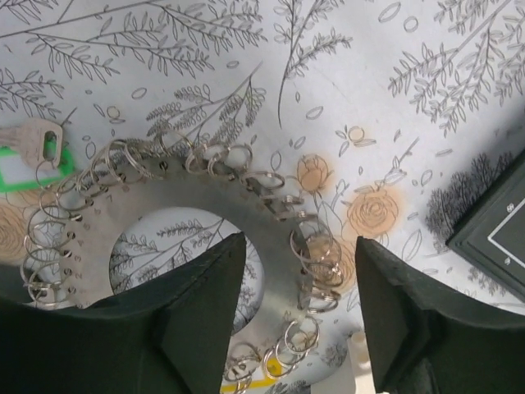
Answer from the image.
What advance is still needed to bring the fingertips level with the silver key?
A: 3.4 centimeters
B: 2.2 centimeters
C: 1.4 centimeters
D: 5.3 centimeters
D
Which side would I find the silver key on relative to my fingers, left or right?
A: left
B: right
A
